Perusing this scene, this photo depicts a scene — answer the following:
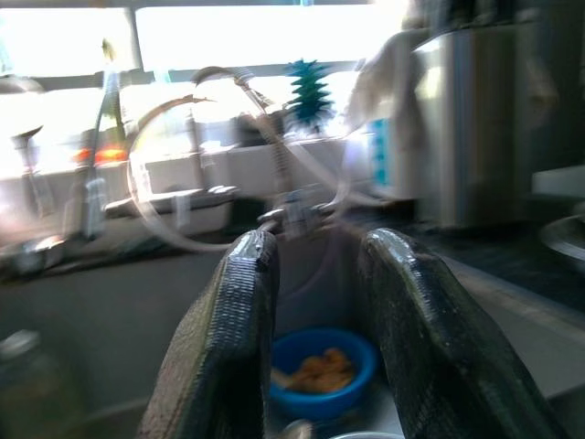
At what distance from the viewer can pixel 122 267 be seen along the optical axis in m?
0.497

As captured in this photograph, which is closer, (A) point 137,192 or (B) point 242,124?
(A) point 137,192

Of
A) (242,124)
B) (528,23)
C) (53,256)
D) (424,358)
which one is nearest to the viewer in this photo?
(424,358)

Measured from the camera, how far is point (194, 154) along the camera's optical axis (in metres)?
0.535

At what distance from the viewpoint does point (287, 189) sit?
401mm

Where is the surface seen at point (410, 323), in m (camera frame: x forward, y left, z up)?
(0.067, -0.021, -0.020)

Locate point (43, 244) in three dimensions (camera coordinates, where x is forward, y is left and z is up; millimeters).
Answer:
(489, 342, -37)

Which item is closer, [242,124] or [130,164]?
[130,164]

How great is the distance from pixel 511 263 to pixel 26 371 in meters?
0.554

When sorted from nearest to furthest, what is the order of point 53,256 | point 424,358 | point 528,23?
point 424,358
point 528,23
point 53,256

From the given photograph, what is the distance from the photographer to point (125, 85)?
1.767 feet

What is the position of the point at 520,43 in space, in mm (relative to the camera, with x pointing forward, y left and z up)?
(403, -251, 194)

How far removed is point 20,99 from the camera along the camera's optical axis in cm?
49.5

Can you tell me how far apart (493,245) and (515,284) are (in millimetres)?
99

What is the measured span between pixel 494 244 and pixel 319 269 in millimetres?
267

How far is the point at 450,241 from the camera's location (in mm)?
420

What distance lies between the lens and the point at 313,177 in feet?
1.887

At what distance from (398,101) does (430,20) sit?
0.342 ft

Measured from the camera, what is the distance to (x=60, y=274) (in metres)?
0.480

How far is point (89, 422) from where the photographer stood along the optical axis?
1.646 ft

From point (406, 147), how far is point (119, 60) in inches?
17.03

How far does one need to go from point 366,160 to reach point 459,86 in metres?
0.221

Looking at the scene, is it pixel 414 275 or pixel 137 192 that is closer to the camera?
pixel 414 275
